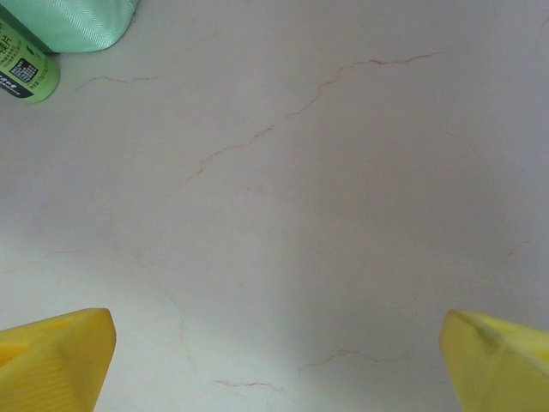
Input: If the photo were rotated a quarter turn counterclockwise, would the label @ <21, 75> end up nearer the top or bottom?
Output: Bottom
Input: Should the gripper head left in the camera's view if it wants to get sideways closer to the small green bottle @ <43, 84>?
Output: Yes
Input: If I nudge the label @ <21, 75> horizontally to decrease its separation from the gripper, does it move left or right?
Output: Right
